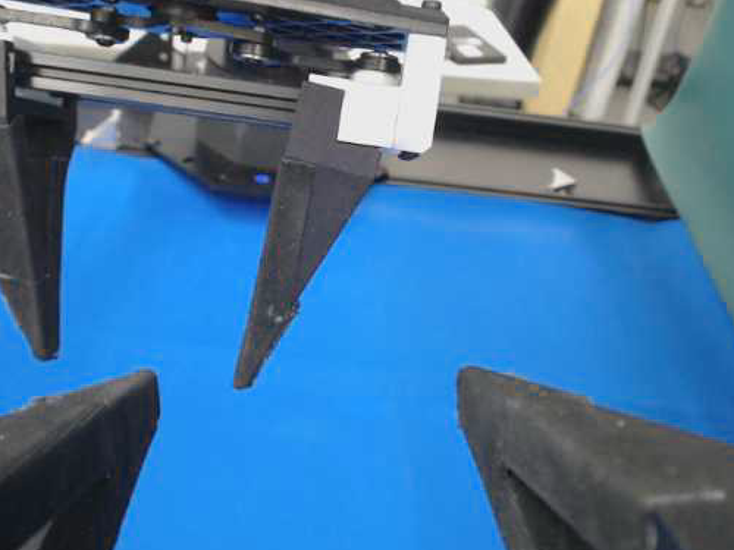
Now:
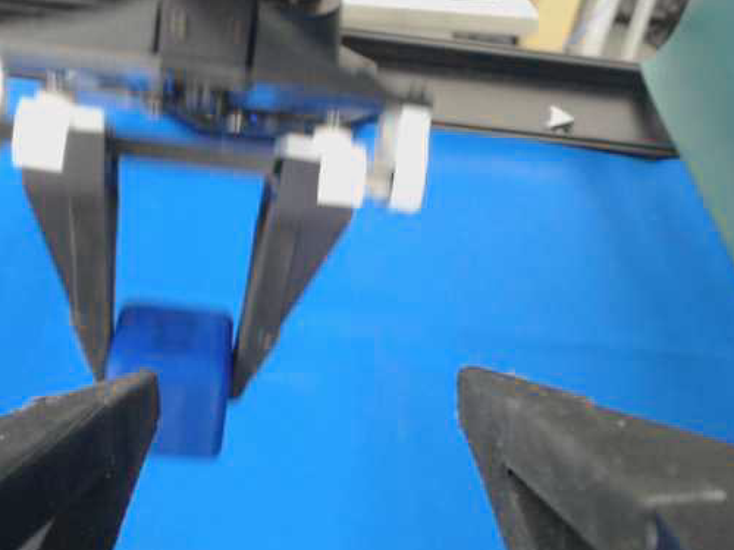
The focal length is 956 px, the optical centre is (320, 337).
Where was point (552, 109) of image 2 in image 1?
[555, 171]
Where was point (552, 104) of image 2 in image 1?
[554, 167]
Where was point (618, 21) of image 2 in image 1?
[620, 84]
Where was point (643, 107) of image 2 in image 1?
[644, 171]
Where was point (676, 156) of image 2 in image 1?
[676, 217]
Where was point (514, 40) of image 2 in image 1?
[518, 104]
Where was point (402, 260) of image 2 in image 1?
[408, 317]
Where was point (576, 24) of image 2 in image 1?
[578, 88]
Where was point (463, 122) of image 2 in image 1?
[467, 183]
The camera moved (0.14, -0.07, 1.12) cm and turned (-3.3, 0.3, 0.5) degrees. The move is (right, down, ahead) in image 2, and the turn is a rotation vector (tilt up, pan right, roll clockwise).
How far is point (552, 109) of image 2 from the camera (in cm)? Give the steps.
Same point in image 1: (555, 171)
Lens distortion: small
With the camera's turn undone = (555, 171) rotated by (3.3, -0.3, -0.5) degrees = (551, 112)
Parallax in y = 112 − 109 = 3 px, too small to triangulate
Depth by eye ≈ 78.8 cm
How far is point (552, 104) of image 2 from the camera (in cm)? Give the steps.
Same point in image 1: (554, 167)
Lens distortion: small
With the camera's turn undone = (554, 167) rotated by (3.3, -0.3, -0.5) degrees = (550, 108)
Parallax in y = 108 − 104 = 4 px, too small to triangulate
Depth by eye ≈ 80.6 cm
